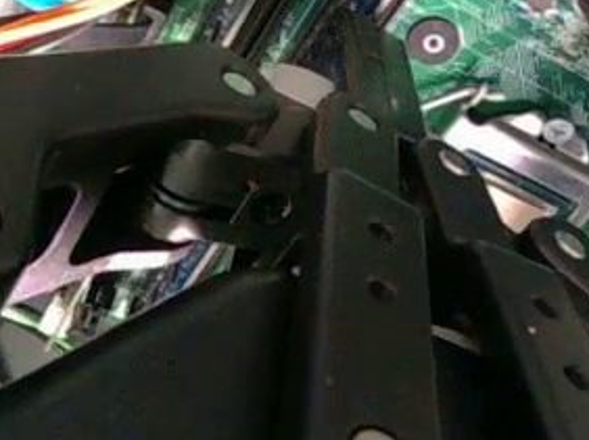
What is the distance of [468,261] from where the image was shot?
0.350ft

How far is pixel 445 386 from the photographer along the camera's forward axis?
0.300 ft

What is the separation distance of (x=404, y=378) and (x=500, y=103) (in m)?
0.130

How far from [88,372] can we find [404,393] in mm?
28

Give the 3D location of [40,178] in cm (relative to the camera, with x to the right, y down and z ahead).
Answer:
(-2.6, -0.4, 8.5)

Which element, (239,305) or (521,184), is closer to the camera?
(239,305)

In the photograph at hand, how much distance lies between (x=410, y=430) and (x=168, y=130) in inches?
2.04

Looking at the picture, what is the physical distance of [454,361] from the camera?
0.315 ft

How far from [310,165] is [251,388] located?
0.141 ft

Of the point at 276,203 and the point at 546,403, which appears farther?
the point at 276,203

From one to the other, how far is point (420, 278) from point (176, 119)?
0.037m

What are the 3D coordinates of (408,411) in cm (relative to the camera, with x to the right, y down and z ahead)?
(1.0, 1.7, 7.5)

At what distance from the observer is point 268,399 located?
0.078 meters

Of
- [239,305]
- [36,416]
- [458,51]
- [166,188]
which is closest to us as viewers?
[36,416]

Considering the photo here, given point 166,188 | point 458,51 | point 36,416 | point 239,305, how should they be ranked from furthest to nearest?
point 458,51 > point 166,188 > point 239,305 > point 36,416

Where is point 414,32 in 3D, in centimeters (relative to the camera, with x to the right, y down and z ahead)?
(2.7, -4.2, 18.4)

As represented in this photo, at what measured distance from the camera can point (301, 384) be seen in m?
0.074

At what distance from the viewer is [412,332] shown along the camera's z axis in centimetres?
8.5

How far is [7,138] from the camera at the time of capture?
0.086 m

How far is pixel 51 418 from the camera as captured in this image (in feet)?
0.217

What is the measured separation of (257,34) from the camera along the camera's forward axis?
18.1 centimetres

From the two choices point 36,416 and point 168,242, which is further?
point 168,242

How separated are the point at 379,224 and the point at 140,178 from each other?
0.035m
